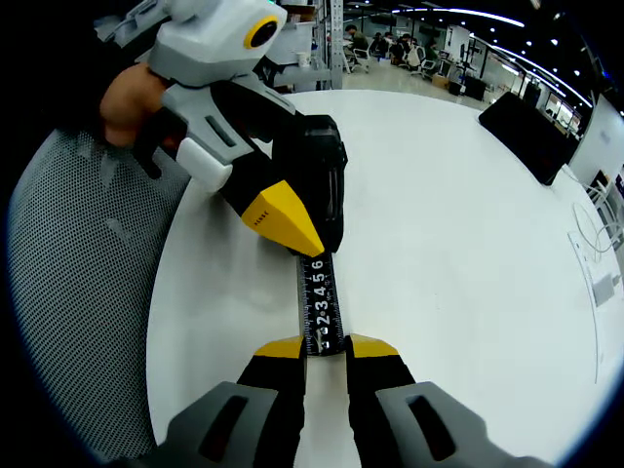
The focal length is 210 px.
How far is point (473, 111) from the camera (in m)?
0.372
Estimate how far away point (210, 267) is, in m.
0.158
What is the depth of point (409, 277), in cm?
14.5
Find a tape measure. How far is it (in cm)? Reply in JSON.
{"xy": [322, 324], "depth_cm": 11.8}
